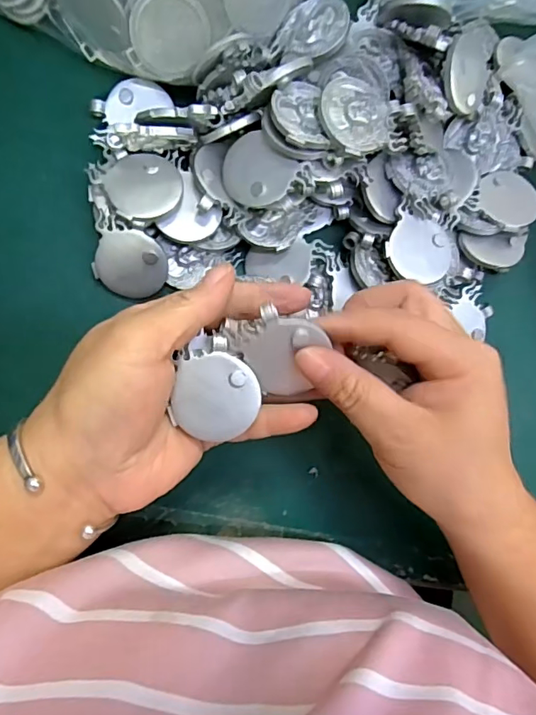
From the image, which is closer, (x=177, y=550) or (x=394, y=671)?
(x=394, y=671)

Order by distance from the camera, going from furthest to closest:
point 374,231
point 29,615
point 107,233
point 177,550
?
point 374,231 → point 107,233 → point 177,550 → point 29,615

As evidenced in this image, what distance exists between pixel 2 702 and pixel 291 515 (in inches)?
7.02

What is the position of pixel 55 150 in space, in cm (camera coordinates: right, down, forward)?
(-12.1, -11.7, 28.5)

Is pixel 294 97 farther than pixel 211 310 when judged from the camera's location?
Yes

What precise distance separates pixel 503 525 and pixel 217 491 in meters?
0.155

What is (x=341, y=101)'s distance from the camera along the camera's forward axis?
25.1cm

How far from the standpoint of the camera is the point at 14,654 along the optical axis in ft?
0.548

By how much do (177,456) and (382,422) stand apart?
90 mm

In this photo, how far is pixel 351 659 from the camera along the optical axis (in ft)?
0.640

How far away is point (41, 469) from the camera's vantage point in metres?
0.188

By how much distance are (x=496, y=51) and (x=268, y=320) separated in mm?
259

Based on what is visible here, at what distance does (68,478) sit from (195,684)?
0.087m

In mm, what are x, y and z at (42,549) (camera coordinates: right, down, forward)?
(-89, 76, 199)

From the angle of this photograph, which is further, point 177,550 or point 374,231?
point 374,231

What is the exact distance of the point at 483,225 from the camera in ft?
1.002

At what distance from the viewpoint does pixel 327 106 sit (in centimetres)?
24.8

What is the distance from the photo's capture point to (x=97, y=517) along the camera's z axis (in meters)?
0.205

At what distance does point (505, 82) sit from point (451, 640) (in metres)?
0.309

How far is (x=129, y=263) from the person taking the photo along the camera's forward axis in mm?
275

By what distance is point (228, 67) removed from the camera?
263 mm

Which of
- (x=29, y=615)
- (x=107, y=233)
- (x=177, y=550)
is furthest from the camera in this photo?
(x=107, y=233)

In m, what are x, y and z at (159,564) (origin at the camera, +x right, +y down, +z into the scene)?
(-0.049, 0.094, 0.227)
